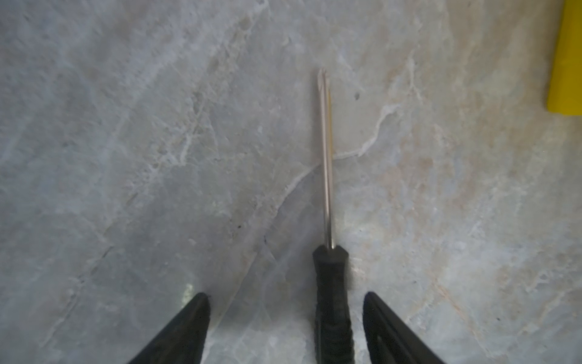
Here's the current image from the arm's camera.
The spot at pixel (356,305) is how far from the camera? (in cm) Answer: 10.9cm.
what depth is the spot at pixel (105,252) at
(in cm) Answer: 8.8cm.
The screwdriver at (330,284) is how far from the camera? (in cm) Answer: 9.2cm.
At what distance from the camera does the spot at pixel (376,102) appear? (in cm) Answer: 9.3cm.
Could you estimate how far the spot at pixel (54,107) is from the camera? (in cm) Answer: 7.7cm.
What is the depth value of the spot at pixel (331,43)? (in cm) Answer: 8.6cm.
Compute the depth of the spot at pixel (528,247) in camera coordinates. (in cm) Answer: 11.9cm.
